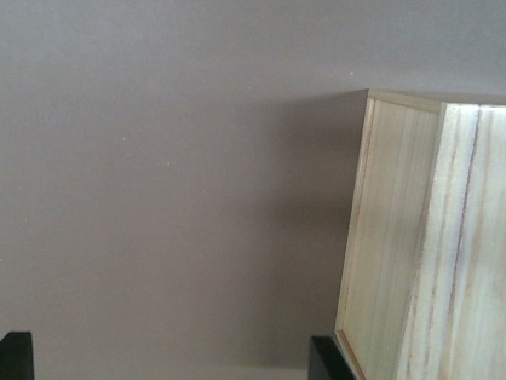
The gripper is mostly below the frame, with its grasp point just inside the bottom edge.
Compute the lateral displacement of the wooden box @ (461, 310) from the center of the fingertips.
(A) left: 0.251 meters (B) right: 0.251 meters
B
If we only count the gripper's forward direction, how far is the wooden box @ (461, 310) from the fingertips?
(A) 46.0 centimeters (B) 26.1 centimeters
B
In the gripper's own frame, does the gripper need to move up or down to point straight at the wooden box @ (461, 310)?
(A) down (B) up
A
